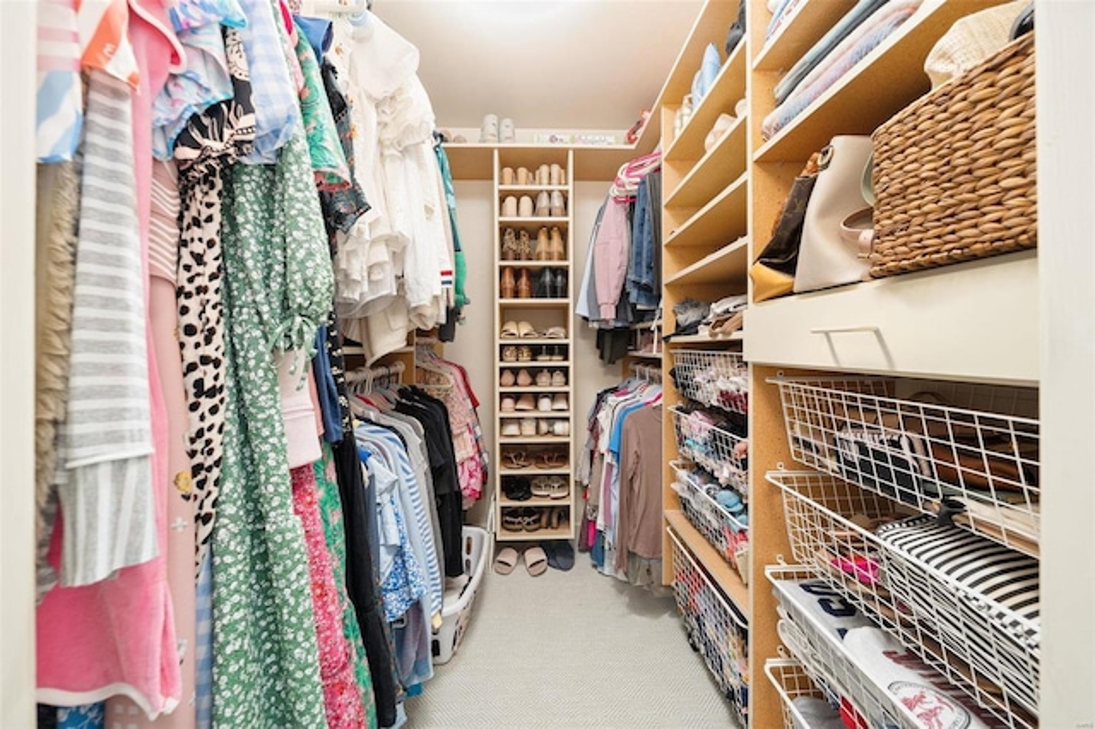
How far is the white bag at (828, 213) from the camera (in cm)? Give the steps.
Endpoints: (834, 136), (832, 287)
True size ≈ 25.5 cm
Size in the image = √((834 − 832)² + (287 − 136)²) = 151 px
Focal length ≈ 430 px
Distance = focal length × true size / size in the image = 430 × 25.5 / 151 = 72.6 cm
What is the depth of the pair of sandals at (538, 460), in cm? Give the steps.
Endpoints: (499, 458), (569, 458)
True size ≈ 38.1 cm
Size in the image = 569 − 499 = 70 px
Distance = focal length × true size / size in the image = 430 × 38.1 / 70 = 234.0 cm
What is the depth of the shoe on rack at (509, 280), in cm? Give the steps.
Endpoints: (508, 266), (507, 298)
True size ≈ 17.1 cm
Size in the image = √((508 − 507)² + (298 − 266)²) = 32 px
Distance = focal length × true size / size in the image = 430 × 17.1 / 32 = 229.8 cm
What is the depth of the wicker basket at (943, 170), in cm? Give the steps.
Endpoints: (1022, 35), (1022, 250)
True size ≈ 23.8 cm
Size in the image = 250 − 35 = 215 px
Distance = focal length × true size / size in the image = 430 × 23.8 / 215 = 47.6 cm
